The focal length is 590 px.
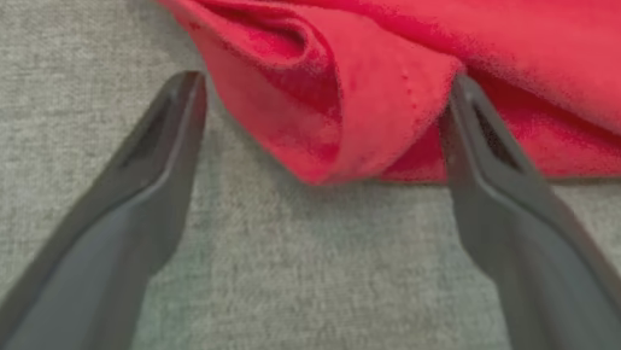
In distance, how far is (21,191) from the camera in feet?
0.36

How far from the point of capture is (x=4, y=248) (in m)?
0.11

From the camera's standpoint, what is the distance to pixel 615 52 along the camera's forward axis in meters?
0.12

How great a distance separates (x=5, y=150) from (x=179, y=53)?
0.125 feet

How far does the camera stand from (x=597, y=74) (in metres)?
0.11

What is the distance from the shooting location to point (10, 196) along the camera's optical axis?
109 mm

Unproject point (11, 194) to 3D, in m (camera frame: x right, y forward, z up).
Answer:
(-0.055, 0.109, -0.004)

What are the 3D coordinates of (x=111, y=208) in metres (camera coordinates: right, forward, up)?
(-0.026, 0.078, -0.004)

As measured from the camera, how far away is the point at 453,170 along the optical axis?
95 mm

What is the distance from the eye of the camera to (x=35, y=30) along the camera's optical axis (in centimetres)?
12.2

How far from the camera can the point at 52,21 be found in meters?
0.12

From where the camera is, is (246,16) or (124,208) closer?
(124,208)

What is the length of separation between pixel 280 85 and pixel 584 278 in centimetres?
5.4

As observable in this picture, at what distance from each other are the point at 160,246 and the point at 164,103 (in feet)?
0.07

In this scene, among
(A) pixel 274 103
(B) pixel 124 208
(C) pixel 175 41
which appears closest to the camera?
(B) pixel 124 208

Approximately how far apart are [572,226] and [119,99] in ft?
0.28

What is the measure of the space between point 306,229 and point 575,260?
0.164ft

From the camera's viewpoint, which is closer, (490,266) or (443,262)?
(490,266)

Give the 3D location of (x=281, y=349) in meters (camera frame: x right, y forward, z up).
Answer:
(-0.005, 0.105, -0.028)

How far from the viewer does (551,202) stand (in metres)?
0.08

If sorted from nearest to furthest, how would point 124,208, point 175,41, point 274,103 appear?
point 124,208
point 274,103
point 175,41

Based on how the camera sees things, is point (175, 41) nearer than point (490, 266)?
No

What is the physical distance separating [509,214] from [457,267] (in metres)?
0.03
